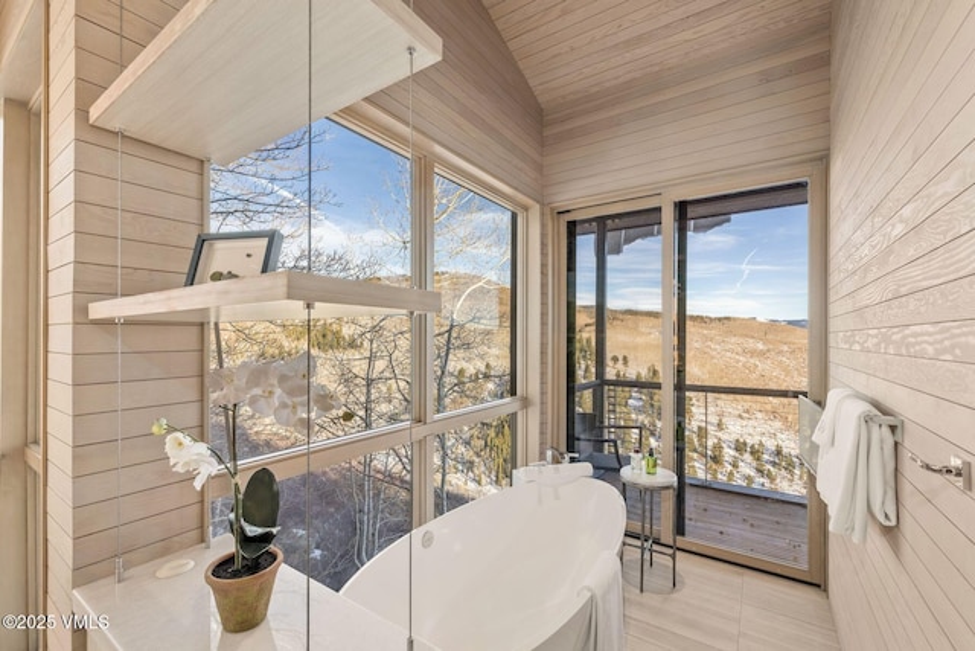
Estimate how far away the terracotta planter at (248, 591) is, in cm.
91.7
